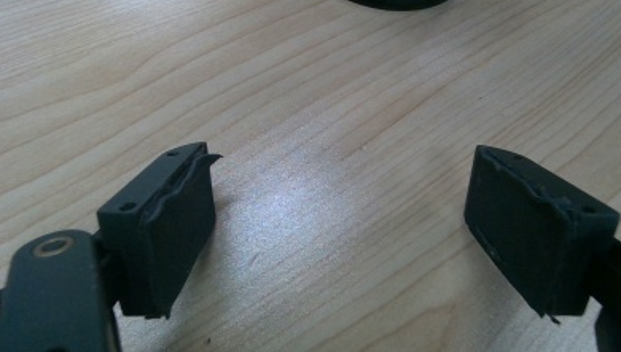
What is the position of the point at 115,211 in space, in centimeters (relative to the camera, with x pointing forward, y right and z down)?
(6.4, -3.6, 0.6)

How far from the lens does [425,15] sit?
5.84 inches

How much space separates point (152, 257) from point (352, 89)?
0.091 m

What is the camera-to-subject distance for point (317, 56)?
13.4cm

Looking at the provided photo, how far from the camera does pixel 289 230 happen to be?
10.5cm

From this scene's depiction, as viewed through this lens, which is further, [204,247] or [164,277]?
[204,247]

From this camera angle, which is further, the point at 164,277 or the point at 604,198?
the point at 604,198

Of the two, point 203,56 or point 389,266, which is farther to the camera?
point 203,56

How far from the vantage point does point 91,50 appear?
129 mm

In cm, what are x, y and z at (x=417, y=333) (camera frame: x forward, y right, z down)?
(9.5, 3.0, 4.3)

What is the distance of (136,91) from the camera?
0.122m

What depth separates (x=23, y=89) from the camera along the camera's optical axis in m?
0.120

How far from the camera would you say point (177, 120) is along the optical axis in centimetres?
11.8

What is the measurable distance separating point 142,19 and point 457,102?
127 millimetres

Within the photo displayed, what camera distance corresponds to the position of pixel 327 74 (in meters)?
0.131

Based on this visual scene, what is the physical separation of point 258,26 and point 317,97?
4.2cm

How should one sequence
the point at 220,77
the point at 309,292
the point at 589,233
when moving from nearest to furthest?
the point at 589,233
the point at 309,292
the point at 220,77

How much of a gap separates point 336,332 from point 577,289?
56mm

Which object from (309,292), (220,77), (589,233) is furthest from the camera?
(220,77)

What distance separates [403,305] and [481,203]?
3.6cm

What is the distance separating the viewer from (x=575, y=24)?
152 millimetres

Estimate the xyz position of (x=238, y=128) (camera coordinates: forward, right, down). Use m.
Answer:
(0.119, -0.025, -0.016)

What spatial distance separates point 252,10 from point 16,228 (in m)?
0.111
